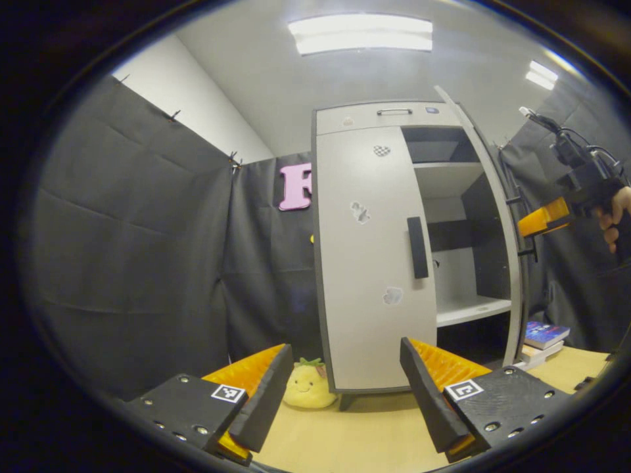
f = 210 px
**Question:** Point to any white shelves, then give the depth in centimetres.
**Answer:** 473,308, 44.1cm

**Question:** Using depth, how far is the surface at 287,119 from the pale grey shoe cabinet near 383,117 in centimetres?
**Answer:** approximately 214.7cm

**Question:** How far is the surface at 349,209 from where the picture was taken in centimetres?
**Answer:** approximately 50.1cm

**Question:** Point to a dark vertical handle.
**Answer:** 418,248

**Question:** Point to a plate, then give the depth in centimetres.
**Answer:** I can't tell, because I don't see any plate.

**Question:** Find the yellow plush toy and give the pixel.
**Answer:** 309,387

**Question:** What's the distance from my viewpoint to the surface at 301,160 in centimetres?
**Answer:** approximately 127.6cm

